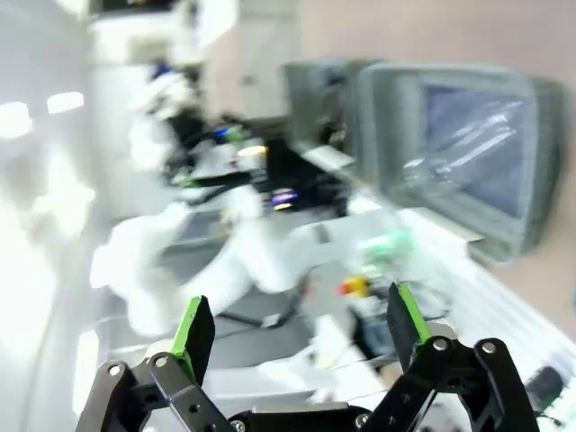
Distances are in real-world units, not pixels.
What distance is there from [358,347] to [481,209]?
895mm

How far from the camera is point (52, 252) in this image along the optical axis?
2474mm

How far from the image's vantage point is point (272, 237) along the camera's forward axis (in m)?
0.826

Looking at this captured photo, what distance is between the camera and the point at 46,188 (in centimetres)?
255.6

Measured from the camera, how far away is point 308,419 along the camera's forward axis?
79mm

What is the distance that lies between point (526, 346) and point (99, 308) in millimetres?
3980

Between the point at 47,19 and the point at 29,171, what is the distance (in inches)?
78.60

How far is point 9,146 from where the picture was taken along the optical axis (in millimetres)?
1896

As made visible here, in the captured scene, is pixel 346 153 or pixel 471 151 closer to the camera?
pixel 471 151

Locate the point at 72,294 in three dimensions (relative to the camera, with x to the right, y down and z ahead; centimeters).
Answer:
(-212.5, 71.3, 269.6)

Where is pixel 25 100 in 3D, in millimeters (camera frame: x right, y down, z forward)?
(-2439, -1133, 2190)

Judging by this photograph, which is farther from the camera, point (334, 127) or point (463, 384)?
point (334, 127)

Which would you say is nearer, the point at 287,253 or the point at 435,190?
the point at 435,190

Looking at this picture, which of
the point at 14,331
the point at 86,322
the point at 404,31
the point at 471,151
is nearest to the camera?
the point at 471,151

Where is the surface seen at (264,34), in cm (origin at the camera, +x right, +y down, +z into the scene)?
(-14.7, -114.2, 177.4)

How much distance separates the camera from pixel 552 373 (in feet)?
1.355

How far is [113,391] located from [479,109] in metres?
0.493

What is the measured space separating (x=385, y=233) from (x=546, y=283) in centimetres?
56.1

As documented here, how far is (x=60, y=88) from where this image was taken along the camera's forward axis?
10.026ft

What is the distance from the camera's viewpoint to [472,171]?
0.428 meters

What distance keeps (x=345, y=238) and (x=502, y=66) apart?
604mm

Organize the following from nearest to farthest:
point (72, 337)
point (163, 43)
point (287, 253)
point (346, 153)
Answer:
point (346, 153) < point (287, 253) < point (72, 337) < point (163, 43)

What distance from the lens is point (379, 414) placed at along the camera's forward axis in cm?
7.4
